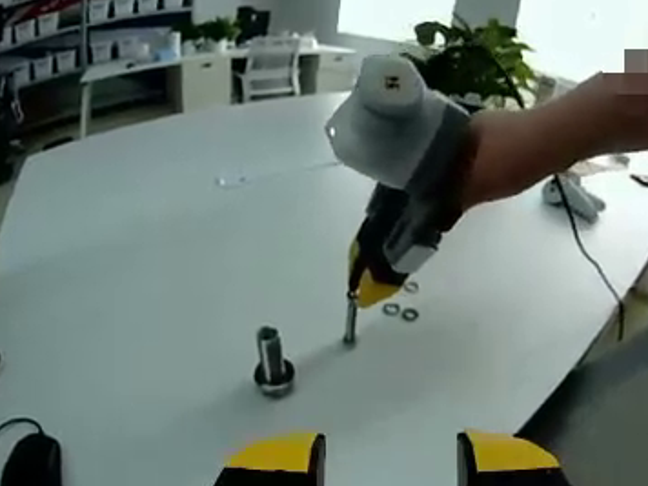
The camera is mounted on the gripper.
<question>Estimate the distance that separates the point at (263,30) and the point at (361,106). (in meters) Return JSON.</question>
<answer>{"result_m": 3.784}</answer>
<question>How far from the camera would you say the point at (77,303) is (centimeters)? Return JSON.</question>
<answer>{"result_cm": 40.8}</answer>
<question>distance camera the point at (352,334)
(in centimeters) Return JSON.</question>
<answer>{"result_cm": 38.0}</answer>
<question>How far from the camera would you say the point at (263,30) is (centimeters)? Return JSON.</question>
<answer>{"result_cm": 334.8}</answer>
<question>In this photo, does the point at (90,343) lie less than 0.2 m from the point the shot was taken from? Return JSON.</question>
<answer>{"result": false}</answer>
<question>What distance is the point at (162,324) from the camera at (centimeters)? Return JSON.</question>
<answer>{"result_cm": 39.1}</answer>
